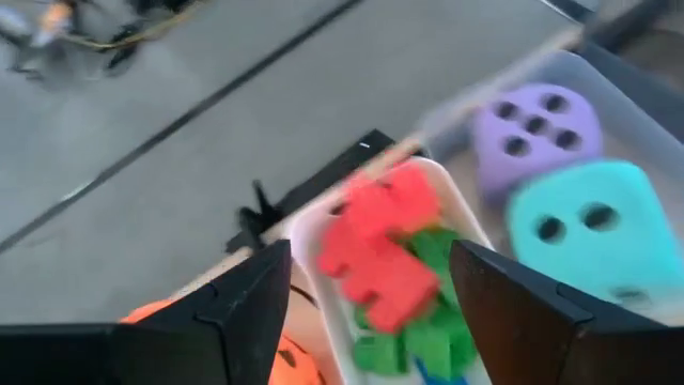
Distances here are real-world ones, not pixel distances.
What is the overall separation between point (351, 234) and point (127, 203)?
1.801 meters

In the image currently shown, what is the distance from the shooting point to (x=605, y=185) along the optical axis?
20.7 cm

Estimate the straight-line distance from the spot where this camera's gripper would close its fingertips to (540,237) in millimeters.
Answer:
165

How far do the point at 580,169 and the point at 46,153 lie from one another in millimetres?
2712

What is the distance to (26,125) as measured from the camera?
7.394ft

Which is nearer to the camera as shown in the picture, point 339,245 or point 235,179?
point 339,245

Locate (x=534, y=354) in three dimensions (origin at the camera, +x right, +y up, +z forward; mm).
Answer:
(38, -31, 68)

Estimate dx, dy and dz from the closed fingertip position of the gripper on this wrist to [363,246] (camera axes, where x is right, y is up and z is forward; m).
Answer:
(0.005, -0.021, 0.163)

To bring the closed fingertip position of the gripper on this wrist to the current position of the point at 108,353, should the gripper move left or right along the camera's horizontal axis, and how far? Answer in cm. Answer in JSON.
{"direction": "left", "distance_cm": 3.4}

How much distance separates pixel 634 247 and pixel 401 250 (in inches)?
5.52

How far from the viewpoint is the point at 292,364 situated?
0.237 meters

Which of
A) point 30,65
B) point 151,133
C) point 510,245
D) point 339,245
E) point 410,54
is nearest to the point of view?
point 510,245

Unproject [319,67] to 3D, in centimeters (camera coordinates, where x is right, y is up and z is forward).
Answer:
(-12.3, 61.7, 167.1)

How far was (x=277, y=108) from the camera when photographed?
1651 millimetres

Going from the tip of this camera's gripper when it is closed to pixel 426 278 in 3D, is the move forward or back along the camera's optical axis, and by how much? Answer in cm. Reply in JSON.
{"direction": "forward", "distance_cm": 14.2}

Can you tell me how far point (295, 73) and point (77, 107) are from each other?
4.980 feet

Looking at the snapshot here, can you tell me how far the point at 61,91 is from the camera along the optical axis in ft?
7.513

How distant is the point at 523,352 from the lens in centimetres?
7.1

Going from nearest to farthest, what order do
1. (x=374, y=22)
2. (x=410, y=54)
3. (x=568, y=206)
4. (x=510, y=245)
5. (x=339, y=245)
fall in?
(x=568, y=206) < (x=510, y=245) < (x=339, y=245) < (x=410, y=54) < (x=374, y=22)

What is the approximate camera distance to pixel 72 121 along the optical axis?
212.4 centimetres

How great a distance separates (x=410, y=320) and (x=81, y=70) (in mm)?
2905

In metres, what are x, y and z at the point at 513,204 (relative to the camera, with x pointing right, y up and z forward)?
(0.119, -0.006, 0.242)

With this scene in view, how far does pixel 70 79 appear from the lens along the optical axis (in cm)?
231.6

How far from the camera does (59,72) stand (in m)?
2.395

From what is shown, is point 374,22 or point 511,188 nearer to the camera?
point 511,188

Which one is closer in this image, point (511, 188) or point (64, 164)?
point (511, 188)

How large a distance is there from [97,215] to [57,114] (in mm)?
963
